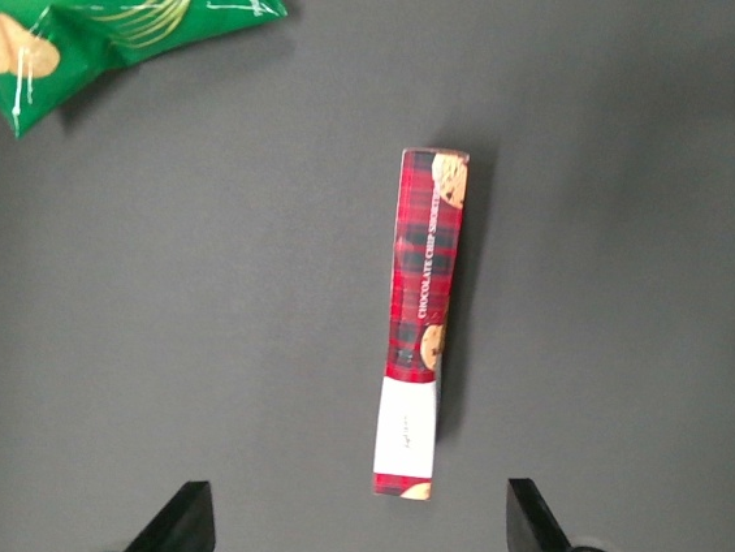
1. What is the true length of the long slim dark-red cookie box, not its size in pixels?
232 mm
2. width check, the long slim dark-red cookie box vs 25 mm: is it wider
Yes or no?
yes
